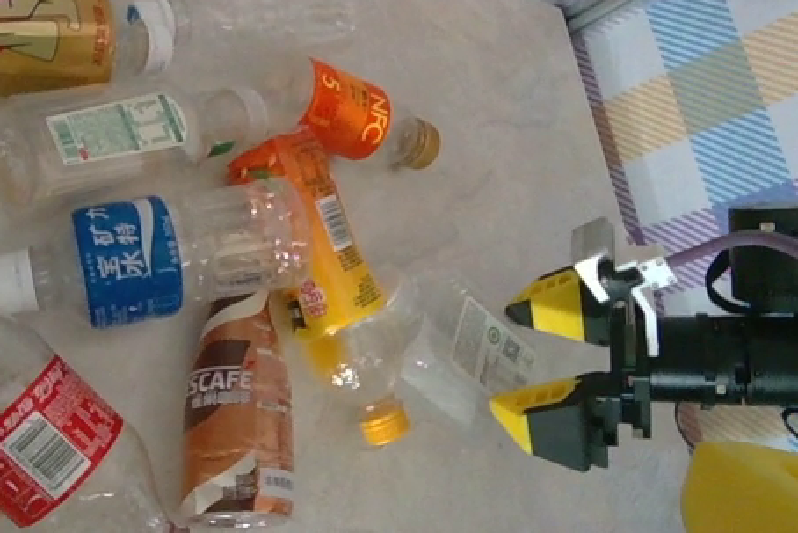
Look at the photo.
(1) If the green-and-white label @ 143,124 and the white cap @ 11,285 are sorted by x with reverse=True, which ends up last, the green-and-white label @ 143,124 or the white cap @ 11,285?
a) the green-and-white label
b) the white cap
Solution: b
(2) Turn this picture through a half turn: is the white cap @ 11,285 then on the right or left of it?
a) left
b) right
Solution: b
